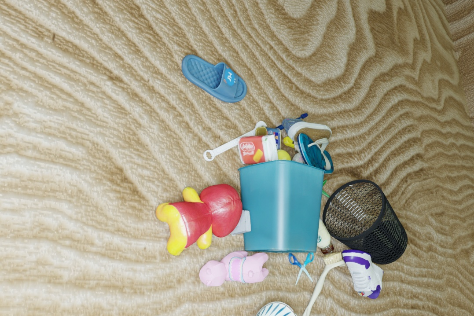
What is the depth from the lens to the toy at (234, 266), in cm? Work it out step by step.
Edges: (198, 275), (268, 270)
True size parallel to the image plane ≈ 16.4 cm
Size in pixels = √((268 − 198)² + (275 − 270)²) = 70 px
Focal length ≈ 400 px
Distance from the camera = focal length × true size ÷ size in pixels = 400 × 16.4 ÷ 70 = 93.7 cm
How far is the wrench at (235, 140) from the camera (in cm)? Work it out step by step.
Edges: (204, 158), (266, 124)
True size parallel to the image plane ≈ 20.0 cm
Size in pixels = √((266 − 204)² + (158 − 124)²) = 71 px
Distance from the camera = focal length × true size ÷ size in pixels = 400 × 20.0 ÷ 71 = 112.7 cm
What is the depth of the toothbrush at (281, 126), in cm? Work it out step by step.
Edges: (278, 128), (307, 113)
True size parallel to the image plane ≈ 11.0 cm
Size in pixels = √((307 − 278)² + (128 − 113)²) = 33 px
Distance from the camera = focal length × true size ÷ size in pixels = 400 × 11.0 ÷ 33 = 133.3 cm
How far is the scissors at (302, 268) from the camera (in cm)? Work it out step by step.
Edges: (311, 252), (311, 281)
True size parallel to the image plane ≈ 8.7 cm
Size in pixels = 281 − 252 = 29 px
Distance from the camera = focal length × true size ÷ size in pixels = 400 × 8.7 ÷ 29 = 120.0 cm
